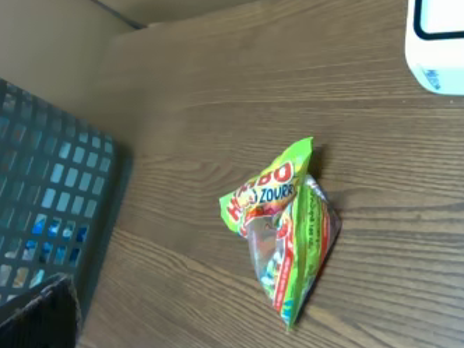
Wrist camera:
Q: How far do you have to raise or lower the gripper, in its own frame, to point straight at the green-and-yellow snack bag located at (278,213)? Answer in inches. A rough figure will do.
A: down 7
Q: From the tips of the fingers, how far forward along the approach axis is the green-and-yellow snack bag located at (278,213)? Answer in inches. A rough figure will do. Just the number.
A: 12
